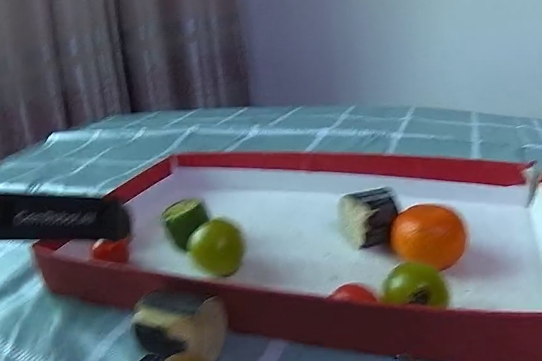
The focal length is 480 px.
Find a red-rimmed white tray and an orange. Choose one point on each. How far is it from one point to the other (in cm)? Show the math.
Red-rimmed white tray: at (517, 288), depth ≈ 24.7 cm
Orange: at (429, 235), depth ≈ 26.3 cm
Gap across the image ≈ 5.9 cm
Depth gap = 26.3 - 24.7 = 1.6 cm
Distance = √(gap across the image² + depth gap²) = √(5.9² + 1.6²) = 6.1 cm
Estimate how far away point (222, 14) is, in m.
1.346
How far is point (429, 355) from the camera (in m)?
0.204
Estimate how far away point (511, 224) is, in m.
0.314
